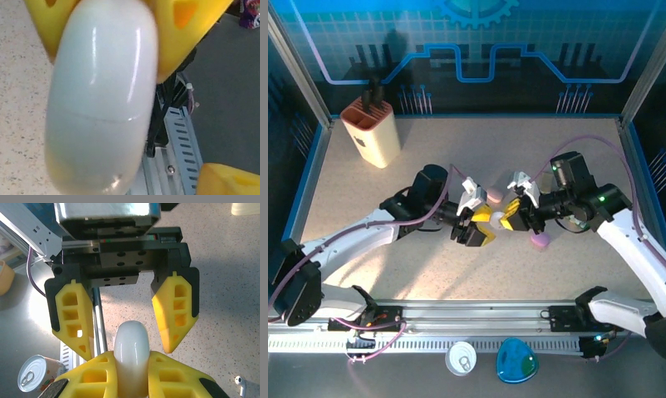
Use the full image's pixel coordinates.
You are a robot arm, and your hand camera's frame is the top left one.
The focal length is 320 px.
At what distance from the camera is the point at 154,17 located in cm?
6.8

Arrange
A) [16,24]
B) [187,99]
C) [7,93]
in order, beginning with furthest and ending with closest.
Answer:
[187,99] > [16,24] > [7,93]

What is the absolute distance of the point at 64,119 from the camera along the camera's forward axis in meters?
0.059

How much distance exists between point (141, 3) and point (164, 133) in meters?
0.377

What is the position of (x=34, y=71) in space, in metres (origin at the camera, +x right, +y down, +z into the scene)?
(-0.124, -0.034, 0.403)

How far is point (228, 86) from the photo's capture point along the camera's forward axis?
587 mm

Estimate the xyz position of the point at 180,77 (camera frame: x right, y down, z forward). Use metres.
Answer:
(0.081, -0.033, 0.532)

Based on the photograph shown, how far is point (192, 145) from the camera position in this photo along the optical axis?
0.455 m

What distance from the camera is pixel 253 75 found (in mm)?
649

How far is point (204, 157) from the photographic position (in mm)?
456

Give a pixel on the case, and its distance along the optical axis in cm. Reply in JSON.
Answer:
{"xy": [101, 96], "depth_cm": 5.9}

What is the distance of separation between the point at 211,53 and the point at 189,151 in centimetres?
25.6

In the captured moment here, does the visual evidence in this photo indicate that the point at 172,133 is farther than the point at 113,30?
Yes

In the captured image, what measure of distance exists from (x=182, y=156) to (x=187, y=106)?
0.309 ft

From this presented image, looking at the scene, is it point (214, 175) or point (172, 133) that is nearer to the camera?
point (214, 175)

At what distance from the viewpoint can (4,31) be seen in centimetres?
41.9

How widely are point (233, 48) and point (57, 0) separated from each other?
66.2 centimetres

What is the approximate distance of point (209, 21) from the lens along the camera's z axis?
0.069 metres
